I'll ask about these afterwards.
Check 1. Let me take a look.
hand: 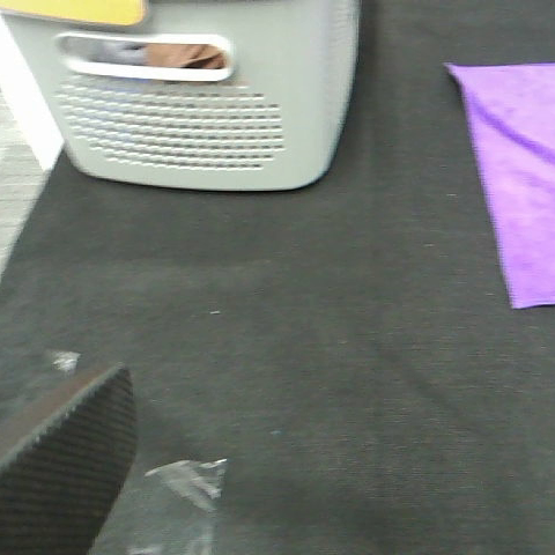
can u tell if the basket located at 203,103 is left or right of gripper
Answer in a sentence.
I'd say left.

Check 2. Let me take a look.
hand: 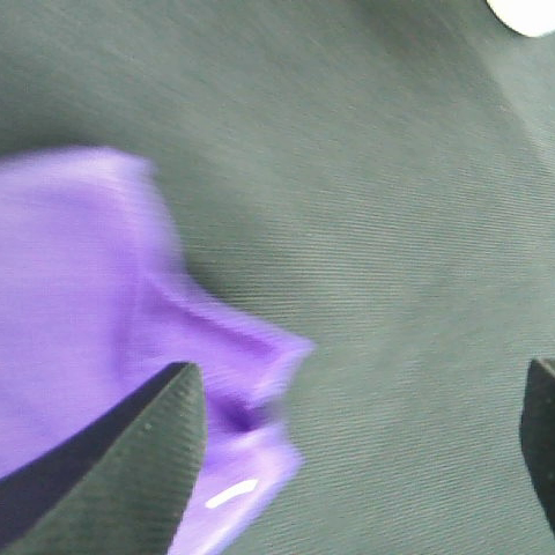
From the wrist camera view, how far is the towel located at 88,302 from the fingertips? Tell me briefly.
Around 6.2 in, I'd say.

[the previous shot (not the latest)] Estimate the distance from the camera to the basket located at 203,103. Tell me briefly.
Depth: 16.6 in.

